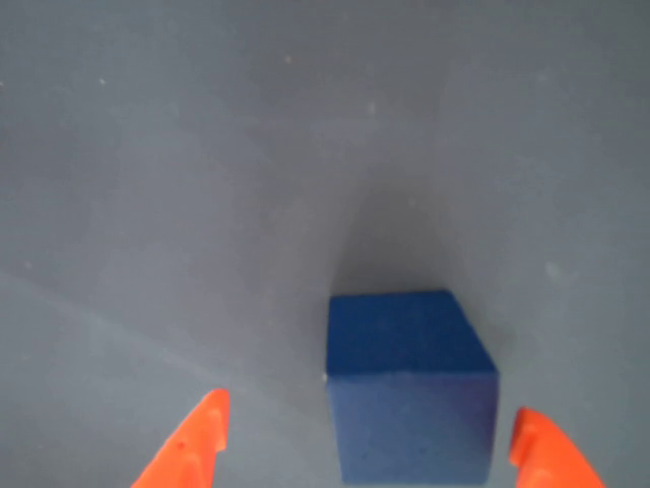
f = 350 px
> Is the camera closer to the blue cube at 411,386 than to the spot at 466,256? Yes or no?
Yes.
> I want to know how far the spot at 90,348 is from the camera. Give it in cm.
Around 16.8 centimetres.
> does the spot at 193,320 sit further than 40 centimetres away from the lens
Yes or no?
No.
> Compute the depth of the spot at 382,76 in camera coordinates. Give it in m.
Around 0.128 metres.
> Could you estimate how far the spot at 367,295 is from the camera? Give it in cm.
Around 15.5 centimetres.
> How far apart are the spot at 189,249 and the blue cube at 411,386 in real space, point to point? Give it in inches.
Around 4.1 inches.
